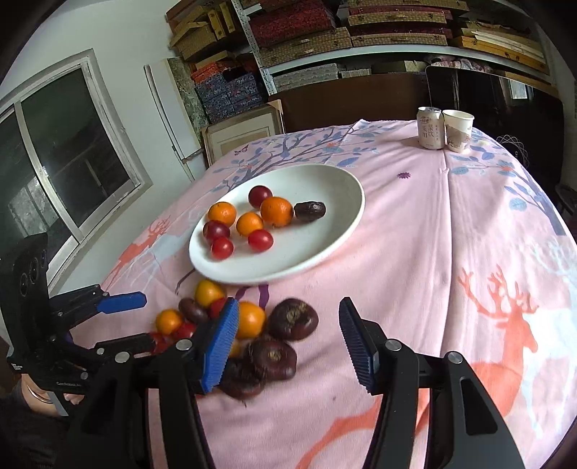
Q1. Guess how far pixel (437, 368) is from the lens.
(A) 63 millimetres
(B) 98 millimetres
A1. (A)

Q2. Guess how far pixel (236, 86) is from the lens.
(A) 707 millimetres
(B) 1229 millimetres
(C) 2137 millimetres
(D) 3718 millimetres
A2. (B)

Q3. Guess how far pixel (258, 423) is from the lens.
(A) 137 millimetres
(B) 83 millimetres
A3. (A)

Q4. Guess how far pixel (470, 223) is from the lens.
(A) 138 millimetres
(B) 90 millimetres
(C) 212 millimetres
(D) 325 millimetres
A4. (C)

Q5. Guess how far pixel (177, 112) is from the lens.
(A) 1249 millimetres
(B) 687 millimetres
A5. (A)

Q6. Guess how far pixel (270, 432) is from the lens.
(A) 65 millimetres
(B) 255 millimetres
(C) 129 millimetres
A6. (C)

